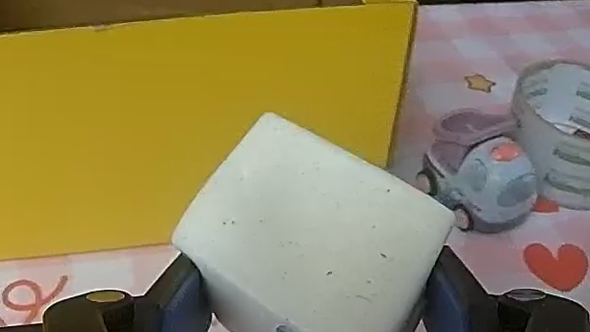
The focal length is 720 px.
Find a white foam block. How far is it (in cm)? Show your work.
Pixel: (309, 245)
Edge pixels: (196, 192), (420, 317)
Apparent size = √((420 − 196)² + (317 − 192)²) = 257 px
Real size ≈ 5.2 cm
Depth = focal length × real size ÷ apparent size = 720 × 5.2 ÷ 257 = 14.6 cm
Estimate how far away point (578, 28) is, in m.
0.54
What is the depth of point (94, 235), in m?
0.31
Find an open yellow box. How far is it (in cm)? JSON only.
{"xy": [118, 119], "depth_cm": 27.6}
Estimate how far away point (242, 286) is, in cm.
13.4
